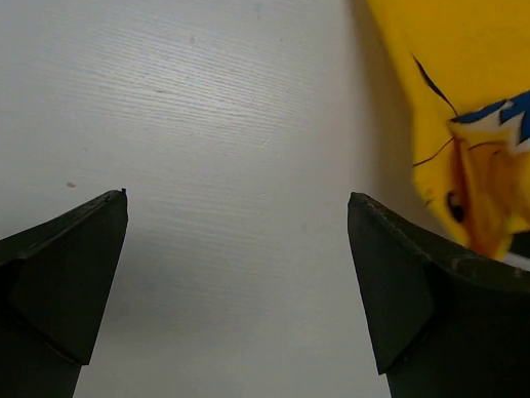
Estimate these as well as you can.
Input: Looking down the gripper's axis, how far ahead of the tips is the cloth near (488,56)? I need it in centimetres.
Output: 26.5 centimeters
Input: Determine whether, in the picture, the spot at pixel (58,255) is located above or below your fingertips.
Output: below
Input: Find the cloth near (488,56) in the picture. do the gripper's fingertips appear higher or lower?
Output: lower
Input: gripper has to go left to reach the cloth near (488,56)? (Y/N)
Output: N
